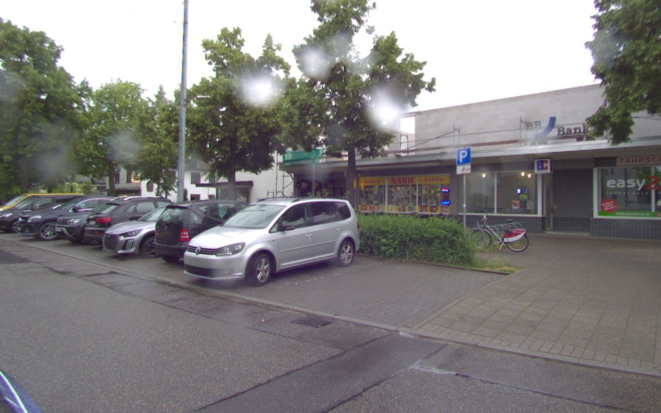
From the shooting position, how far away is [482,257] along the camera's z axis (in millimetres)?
10919

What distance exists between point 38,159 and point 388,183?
83.0ft

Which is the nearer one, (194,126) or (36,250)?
(36,250)

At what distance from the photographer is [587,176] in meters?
18.5

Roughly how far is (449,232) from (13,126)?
29.0m

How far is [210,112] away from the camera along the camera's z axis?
20.3 metres

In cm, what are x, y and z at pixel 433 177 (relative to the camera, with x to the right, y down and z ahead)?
(560, -152, 2185)

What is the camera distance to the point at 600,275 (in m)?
8.35

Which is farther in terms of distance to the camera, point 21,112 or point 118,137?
point 118,137

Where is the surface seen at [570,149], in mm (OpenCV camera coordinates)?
(9768, -2258, 16246)

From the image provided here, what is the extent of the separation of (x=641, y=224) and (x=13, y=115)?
35.5 m

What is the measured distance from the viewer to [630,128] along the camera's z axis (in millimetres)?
12552

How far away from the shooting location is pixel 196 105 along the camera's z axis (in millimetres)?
20781

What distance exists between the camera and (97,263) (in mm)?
10568

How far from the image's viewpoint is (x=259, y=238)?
299 inches

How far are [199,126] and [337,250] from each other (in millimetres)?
13608

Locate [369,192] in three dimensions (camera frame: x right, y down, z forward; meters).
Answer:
(2.41, -0.84, 24.83)

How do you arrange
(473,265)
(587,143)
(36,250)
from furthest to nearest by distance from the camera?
1. (587,143)
2. (36,250)
3. (473,265)

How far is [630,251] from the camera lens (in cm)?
1214

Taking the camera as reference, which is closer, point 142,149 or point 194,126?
point 194,126

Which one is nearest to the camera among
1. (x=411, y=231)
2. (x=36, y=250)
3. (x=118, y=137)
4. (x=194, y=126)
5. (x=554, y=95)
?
(x=411, y=231)

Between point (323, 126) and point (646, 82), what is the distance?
476 inches

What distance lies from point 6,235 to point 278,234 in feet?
59.3
